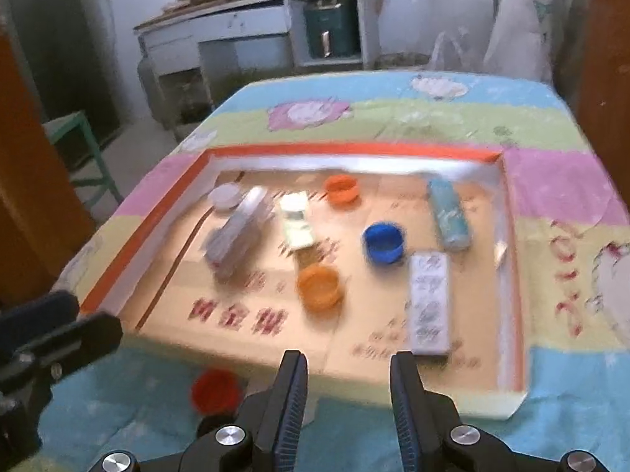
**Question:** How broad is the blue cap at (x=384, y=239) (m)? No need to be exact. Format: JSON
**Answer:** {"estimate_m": 0.03}

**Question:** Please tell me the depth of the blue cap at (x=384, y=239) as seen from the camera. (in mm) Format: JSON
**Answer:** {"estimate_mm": 276}

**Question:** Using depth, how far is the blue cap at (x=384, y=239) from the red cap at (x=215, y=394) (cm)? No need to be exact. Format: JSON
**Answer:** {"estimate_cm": 16}

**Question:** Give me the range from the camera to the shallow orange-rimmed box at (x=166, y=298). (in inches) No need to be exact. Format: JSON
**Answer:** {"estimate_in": 11}

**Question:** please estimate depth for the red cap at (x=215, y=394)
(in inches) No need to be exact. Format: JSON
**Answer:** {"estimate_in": 8}

